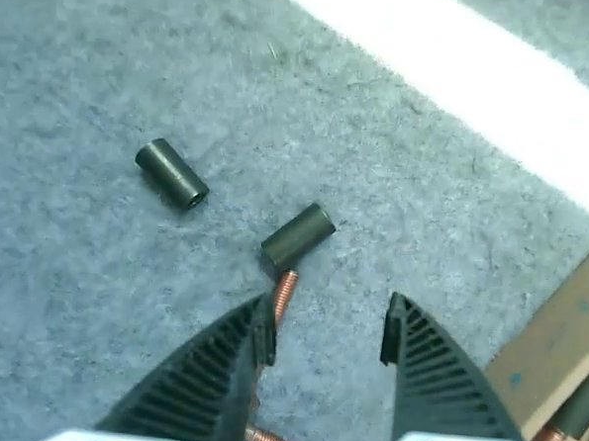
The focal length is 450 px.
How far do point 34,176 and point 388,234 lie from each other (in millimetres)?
181

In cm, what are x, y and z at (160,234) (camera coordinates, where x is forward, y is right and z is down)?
(22.8, -6.7, 0.7)

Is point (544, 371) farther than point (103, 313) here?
No

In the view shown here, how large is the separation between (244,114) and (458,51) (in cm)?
11.5

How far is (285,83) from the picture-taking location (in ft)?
0.753

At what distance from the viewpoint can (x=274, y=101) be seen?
22.9 centimetres

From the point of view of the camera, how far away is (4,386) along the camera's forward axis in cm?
22.8

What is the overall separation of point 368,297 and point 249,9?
0.522 feet

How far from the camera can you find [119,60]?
0.759 ft

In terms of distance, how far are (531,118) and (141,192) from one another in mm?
202

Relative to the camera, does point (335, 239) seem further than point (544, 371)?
Yes

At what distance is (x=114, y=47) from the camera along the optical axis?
232mm

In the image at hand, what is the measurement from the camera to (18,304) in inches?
8.99

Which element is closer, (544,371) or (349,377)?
(544,371)

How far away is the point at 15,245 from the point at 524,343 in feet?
0.838

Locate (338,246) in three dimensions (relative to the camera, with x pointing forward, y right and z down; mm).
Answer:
(226, 22, 13)

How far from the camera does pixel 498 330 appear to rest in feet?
0.734

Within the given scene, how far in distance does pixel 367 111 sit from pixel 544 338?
0.138 meters

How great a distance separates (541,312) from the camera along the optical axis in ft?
0.720

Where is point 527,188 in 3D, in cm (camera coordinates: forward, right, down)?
(22.5, 11.9, -1.6)

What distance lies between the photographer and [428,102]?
22.8 centimetres
